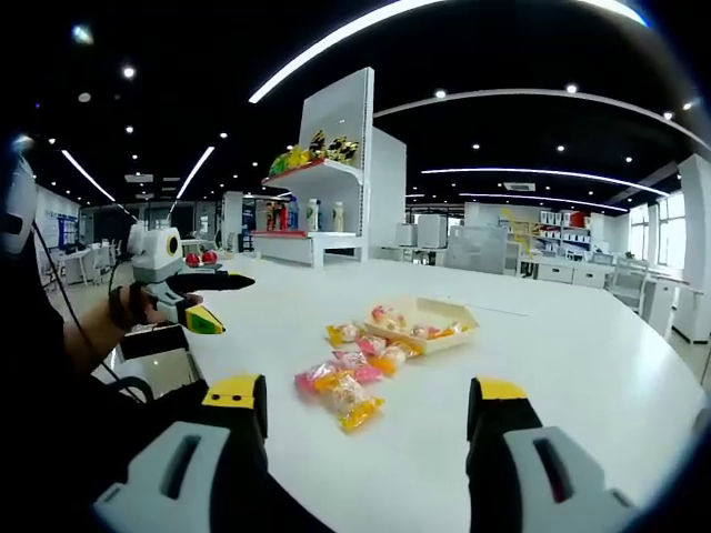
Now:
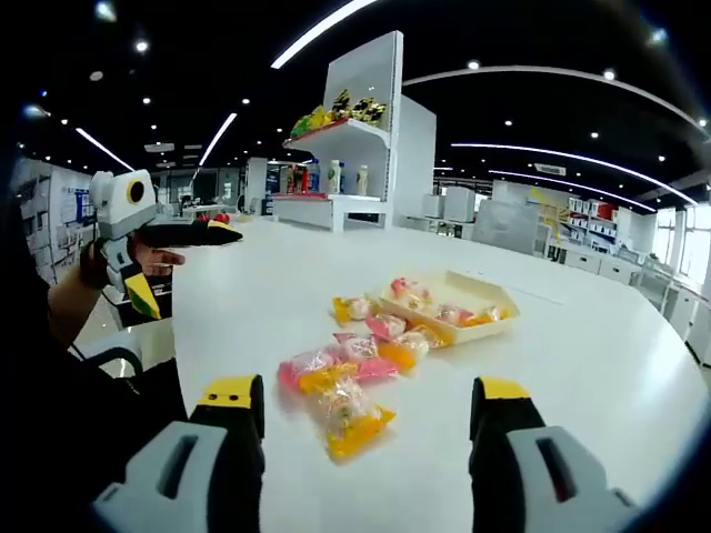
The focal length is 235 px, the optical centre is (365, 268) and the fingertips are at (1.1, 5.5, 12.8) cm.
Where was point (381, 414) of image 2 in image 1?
[375, 401]
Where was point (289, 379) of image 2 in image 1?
[305, 383]
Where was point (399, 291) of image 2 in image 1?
[379, 317]
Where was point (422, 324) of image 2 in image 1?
[399, 340]
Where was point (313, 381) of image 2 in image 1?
[324, 383]
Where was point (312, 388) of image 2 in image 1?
[324, 387]
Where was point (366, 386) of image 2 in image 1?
[362, 384]
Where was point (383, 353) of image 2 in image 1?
[371, 362]
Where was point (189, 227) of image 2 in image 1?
[213, 275]
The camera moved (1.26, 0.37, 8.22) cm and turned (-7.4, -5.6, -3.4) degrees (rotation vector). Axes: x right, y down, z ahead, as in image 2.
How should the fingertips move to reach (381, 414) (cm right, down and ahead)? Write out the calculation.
Same point in image 1: (375, 401)
Lens distortion: significant, but it mostly cancels in the depth
Without the rotation = (375, 401) rotated by (7.4, 5.6, 3.4) degrees = (390, 365)
Disparity in y = 365 - 414 = -49 px
Pixels from centre = 365 - 268 = 97 px
Depth = (focal length * move down - pixels from centre * move ahead) / disparity = (235 * 0.37 - 97 * 8.22) / (-49) = (86.95 - 797.34) / (-49) = -710.39 / (-49) = 14.5 cm
Right of the camera ~ 1.1 cm
Down from the camera ~ 10.5 cm
From the fingertips = (right, down, depth) - fingertips = (1.1, 10.5, 14.5) - (1.1, 5.5, 12.8) = (0.0, 5.0, 1.7) cm
Between the fingers? no
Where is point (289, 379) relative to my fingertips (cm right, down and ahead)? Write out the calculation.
Same point in image 1: (305, 383)
Lens distortion: significant, but it mostly cancels in the depth
Without the rotation = (305, 383) rotated by (7.4, 5.6, 3.4) degrees = (326, 343)
Disparity in x = 326 - 289 = 37 px
Pixels from centre = 326 - 365 = -39 px
Depth = (focal length * move right - pixels from centre * move ahead) / disparity = (235 * 1.26 - (-39) * 8.22) / 37 = (296.1 - (-320.58)) / 37 = 616.68 / 37 = 16.7 cm
Right of the camera ~ -6.1 cm
Down from the camera ~ 8.9 cm
From the fingertips = (right, down, depth) - fingertips = (-6.1, 8.9, 16.7) - (1.1, 5.5, 12.8) = (-7.2, 3.4, 3.9) cm
Between the fingers? no
